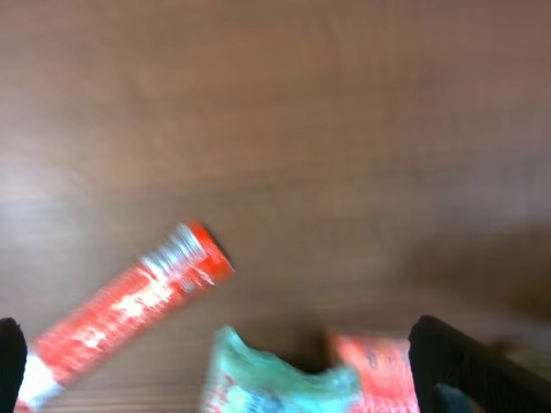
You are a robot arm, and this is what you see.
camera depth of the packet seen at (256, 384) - 0.21 meters
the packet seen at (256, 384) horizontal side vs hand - right
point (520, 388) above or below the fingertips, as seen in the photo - below
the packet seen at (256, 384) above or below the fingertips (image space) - below
